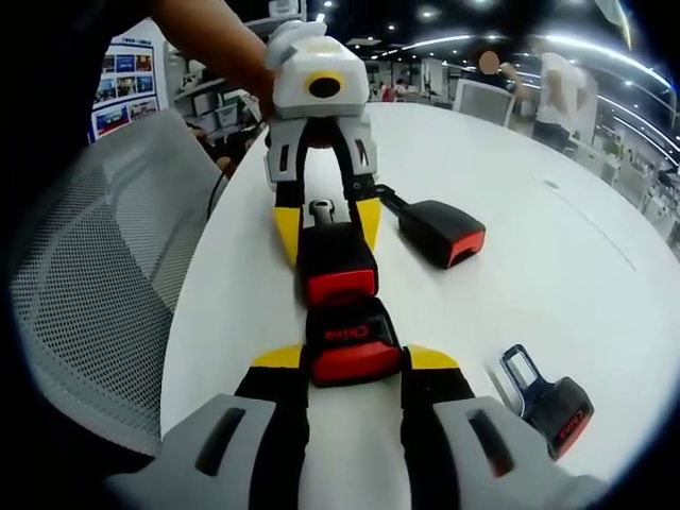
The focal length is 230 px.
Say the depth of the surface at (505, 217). Looks like 24.3 centimetres.
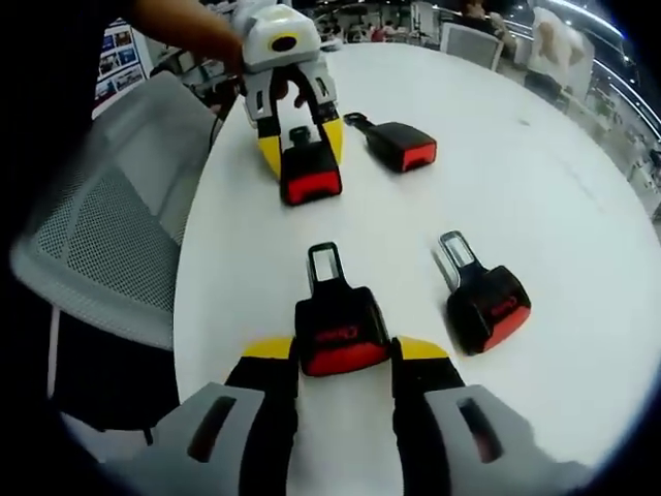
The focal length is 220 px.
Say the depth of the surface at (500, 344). Looks like 11.1 centimetres.
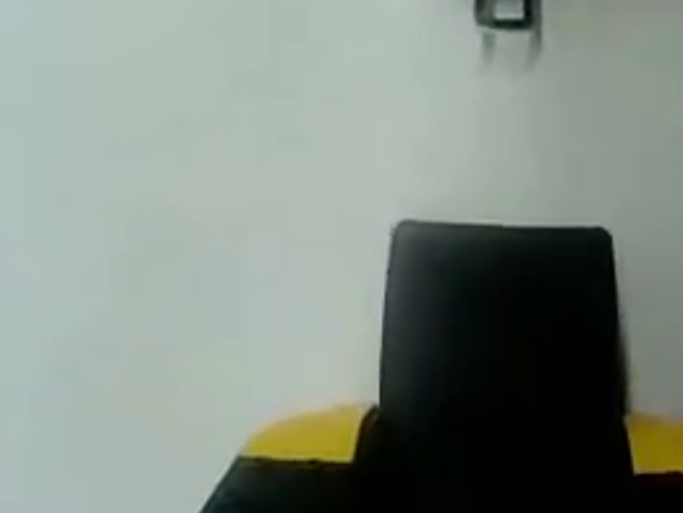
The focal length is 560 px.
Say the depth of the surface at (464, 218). Looks like 15.3 centimetres.
